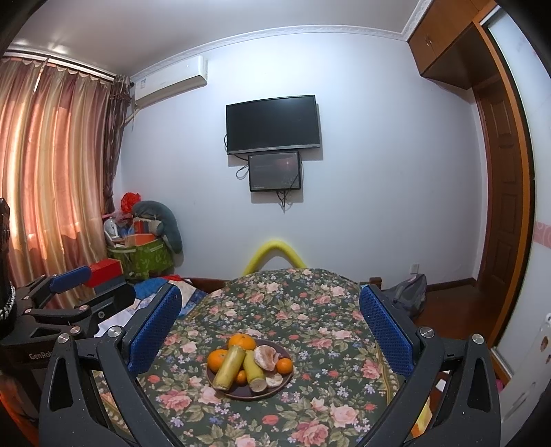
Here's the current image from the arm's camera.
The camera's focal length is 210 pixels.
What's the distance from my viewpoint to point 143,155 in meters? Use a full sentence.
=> From where the picture was taken, point 143,155 is about 1.81 m away.
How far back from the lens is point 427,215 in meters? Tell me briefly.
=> Along the camera's viewing axis, point 427,215 is 1.44 m out.
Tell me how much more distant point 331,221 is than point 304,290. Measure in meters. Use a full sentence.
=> The camera's distance to point 331,221 is greater than its distance to point 304,290 by 0.81 m.
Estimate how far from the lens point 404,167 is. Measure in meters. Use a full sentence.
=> The distance between the camera and point 404,167 comes out to 1.41 m.
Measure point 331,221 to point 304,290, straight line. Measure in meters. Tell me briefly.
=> distance from point 331,221 to point 304,290 is roughly 0.93 m
